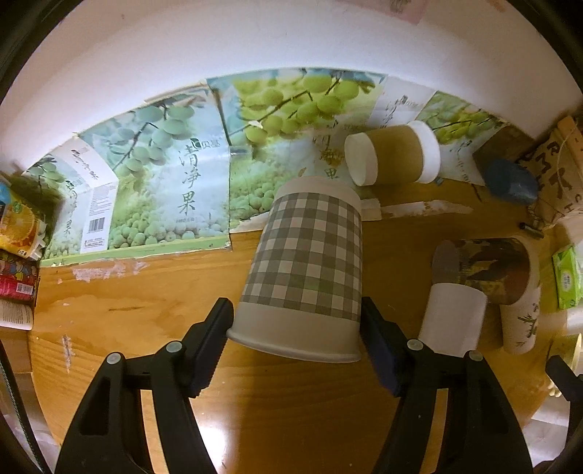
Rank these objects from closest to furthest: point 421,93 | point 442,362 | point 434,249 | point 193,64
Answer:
1. point 442,362
2. point 193,64
3. point 421,93
4. point 434,249

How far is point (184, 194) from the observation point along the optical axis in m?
0.209

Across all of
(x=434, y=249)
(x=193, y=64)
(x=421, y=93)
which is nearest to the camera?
(x=193, y=64)

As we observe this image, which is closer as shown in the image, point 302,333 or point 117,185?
point 302,333

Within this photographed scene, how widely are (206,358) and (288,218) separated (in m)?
0.070

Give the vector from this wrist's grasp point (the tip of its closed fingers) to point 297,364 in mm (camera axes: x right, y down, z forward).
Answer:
(4, 67, 40)

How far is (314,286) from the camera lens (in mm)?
84

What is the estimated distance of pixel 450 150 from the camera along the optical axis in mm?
242

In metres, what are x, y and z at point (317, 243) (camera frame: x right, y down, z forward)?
(0.010, 0.000, 0.093)

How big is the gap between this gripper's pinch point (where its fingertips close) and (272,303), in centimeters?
5.0

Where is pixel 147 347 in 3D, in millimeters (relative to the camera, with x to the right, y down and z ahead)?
(-139, 99, 164)

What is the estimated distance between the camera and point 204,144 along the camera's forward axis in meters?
0.204

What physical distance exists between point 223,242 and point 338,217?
0.128 metres

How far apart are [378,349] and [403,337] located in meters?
0.011

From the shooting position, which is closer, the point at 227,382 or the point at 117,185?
the point at 227,382

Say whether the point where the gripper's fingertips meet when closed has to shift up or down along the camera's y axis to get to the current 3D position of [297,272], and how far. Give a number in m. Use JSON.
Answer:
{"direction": "up", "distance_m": 0.024}

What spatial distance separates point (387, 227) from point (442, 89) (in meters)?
0.162

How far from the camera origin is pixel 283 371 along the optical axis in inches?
6.61

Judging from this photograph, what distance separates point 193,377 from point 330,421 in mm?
163

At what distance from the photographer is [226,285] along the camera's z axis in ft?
0.613

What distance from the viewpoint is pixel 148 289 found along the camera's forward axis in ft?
0.591

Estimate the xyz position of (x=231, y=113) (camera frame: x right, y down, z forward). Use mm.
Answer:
(-56, -118, 173)

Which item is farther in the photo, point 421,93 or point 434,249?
point 434,249

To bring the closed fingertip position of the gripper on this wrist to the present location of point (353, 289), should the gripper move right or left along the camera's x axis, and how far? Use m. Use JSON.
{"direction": "right", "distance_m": 0.026}

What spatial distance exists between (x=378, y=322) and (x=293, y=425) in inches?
5.88

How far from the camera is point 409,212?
0.218m

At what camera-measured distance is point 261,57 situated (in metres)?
0.123
